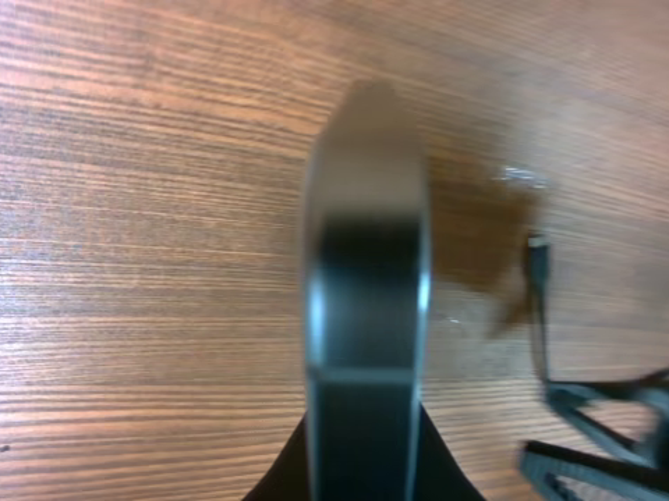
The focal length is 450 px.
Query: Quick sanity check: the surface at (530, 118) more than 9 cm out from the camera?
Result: Yes.
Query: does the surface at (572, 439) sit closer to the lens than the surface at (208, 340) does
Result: No.
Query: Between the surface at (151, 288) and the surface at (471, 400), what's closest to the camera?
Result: Closer: the surface at (151, 288)
